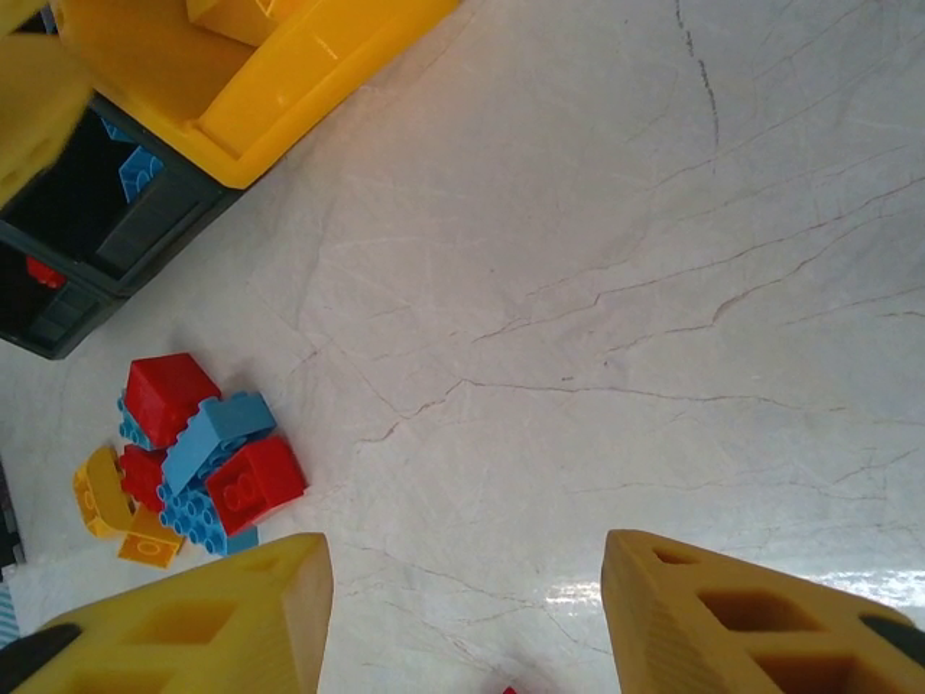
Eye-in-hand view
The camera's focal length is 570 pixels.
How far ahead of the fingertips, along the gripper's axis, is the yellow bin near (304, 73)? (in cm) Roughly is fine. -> About 14 cm
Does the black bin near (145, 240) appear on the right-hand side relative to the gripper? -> No
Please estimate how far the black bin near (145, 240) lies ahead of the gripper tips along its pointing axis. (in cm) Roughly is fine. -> About 19 cm
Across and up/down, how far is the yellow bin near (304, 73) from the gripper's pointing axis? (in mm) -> Left by 53 mm; up by 72 mm
